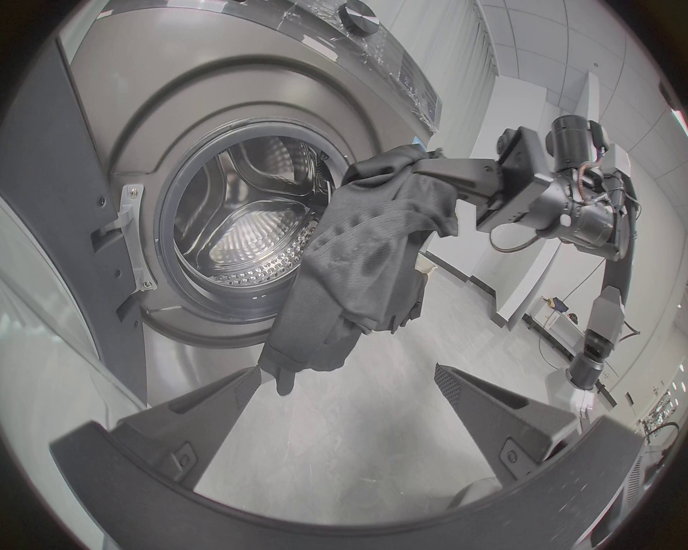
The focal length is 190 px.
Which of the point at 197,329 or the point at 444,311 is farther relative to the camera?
the point at 444,311

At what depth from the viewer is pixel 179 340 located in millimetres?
226

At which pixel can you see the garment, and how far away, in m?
(358, 257), 0.122 m

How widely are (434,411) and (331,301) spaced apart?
76.0cm

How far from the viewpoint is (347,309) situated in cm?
14.3

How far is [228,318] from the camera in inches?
11.12

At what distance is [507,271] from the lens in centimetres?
191.2

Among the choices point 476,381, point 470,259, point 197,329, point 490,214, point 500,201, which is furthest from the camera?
point 470,259

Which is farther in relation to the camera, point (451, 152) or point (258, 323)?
point (451, 152)

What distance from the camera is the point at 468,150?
169.3 centimetres

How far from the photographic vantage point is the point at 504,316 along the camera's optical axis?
4.551 feet

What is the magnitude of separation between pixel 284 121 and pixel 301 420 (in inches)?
25.78

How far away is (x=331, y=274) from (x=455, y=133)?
2099 millimetres

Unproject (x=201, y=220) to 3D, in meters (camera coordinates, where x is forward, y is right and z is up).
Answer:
(0.406, -0.371, 0.139)

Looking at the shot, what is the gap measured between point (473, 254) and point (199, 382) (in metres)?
2.677

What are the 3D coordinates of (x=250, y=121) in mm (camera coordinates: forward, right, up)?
(154, -101, 166)

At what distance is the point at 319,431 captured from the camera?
42.5 centimetres

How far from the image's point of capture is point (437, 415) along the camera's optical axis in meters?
0.556
